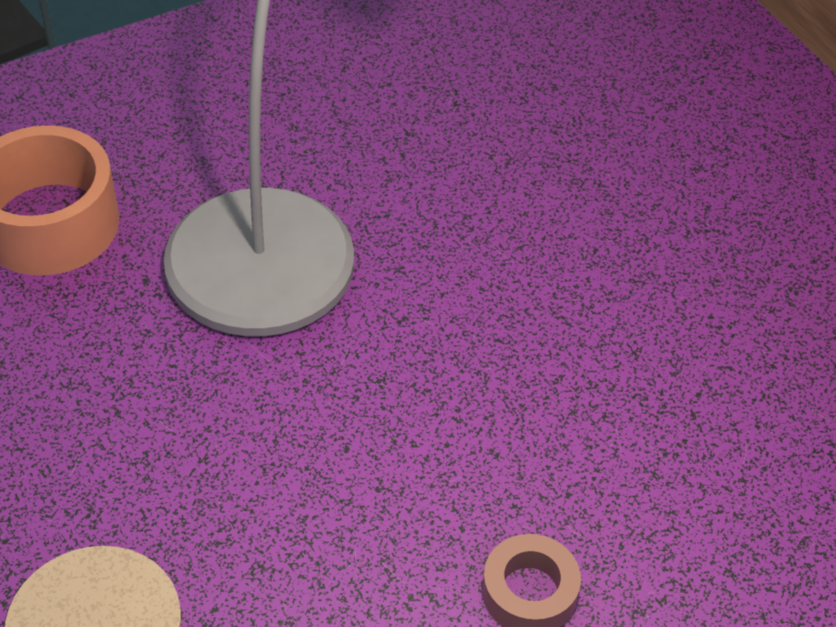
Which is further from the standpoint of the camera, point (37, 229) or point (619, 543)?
point (37, 229)

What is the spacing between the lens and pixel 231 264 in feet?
3.222

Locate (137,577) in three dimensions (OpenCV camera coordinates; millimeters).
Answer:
(-160, 150, 846)

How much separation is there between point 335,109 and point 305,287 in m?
0.192

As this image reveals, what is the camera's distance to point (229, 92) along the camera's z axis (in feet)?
3.661

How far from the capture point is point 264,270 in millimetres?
979

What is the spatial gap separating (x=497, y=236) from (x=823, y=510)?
0.949ft

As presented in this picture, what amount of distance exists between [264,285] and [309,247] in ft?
0.143

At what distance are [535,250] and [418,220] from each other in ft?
0.278

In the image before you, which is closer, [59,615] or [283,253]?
[59,615]

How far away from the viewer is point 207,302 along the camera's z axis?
37.81 inches

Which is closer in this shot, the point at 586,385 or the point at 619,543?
the point at 619,543

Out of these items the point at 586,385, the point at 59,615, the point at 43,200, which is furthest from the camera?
the point at 43,200

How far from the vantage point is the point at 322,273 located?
3.212 ft

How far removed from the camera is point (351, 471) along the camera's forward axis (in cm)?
90.1

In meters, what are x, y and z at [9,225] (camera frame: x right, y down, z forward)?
(-0.264, -0.057, 0.960)

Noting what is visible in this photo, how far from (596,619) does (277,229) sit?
34.2cm

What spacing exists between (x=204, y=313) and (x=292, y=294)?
58mm

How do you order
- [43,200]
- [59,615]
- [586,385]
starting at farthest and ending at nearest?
[43,200] → [586,385] → [59,615]

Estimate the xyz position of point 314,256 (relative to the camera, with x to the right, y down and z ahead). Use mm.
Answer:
(-69, -38, 988)

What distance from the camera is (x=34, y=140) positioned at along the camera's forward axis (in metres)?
1.015

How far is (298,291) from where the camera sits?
968mm

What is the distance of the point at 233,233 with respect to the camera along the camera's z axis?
3.279ft
